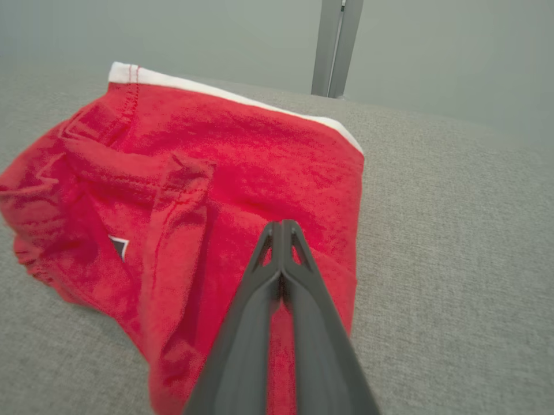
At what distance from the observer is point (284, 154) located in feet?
0.46

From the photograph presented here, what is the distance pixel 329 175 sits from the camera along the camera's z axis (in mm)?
138

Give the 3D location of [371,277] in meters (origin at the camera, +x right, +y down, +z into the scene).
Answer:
(0.053, 0.040, 0.160)

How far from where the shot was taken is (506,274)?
6.61 inches

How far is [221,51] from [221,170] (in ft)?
1.83

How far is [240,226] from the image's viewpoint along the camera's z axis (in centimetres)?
12.2

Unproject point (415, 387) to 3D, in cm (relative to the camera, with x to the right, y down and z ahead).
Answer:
(6.2, 8.1, 12.7)

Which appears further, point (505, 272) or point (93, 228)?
point (505, 272)

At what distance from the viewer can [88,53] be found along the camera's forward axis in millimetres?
666

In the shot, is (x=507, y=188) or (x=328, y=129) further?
(x=507, y=188)

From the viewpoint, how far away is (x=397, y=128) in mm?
277

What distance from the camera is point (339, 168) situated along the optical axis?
139 millimetres

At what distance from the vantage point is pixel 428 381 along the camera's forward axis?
128 mm

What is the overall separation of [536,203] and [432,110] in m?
0.42

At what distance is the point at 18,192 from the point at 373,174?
0.692 ft

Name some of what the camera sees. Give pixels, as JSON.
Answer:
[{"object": "red cloth", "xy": [202, 172]}]

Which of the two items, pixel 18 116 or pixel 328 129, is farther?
pixel 18 116

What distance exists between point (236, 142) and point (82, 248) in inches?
3.32
